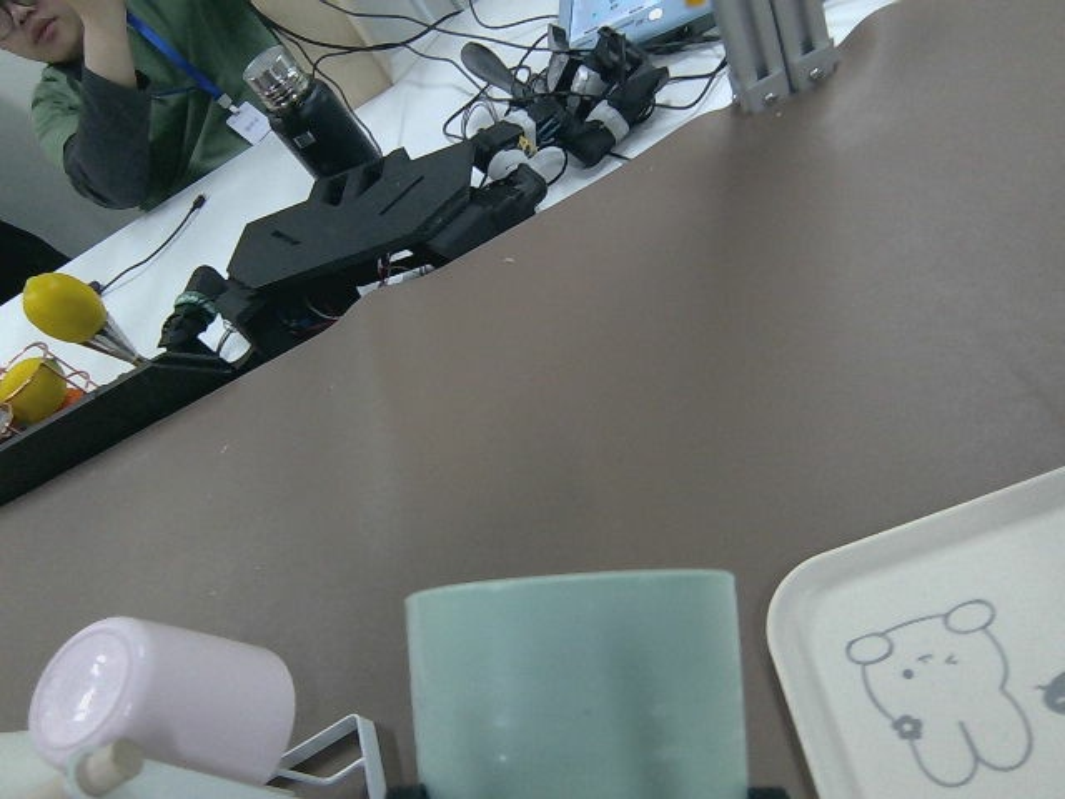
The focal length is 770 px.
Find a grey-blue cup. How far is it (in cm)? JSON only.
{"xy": [568, 686], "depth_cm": 11.9}
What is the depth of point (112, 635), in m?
0.303
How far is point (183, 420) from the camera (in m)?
0.673
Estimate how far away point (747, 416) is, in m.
0.417
